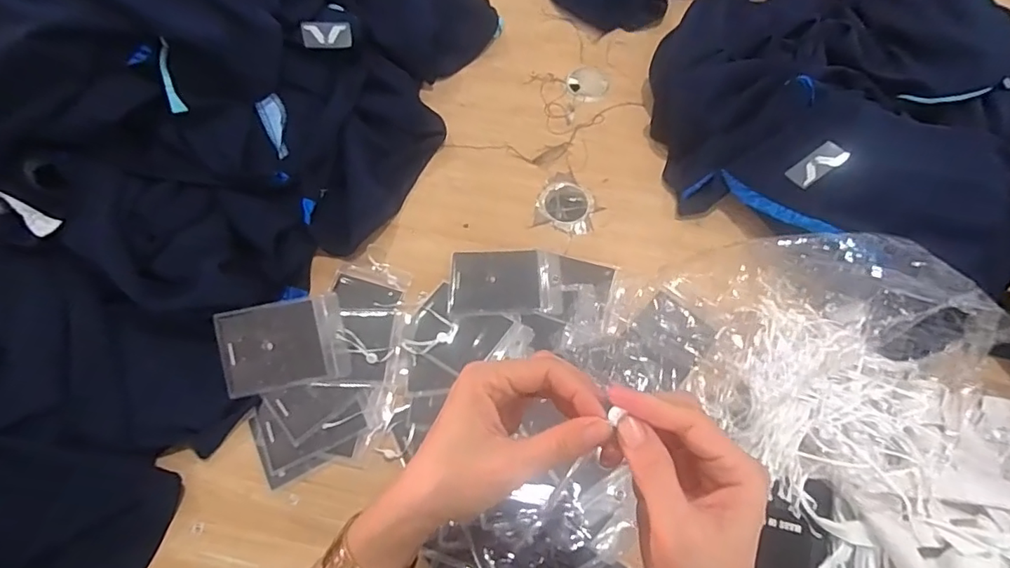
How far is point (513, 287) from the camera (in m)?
0.617
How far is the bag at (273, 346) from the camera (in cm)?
57.3
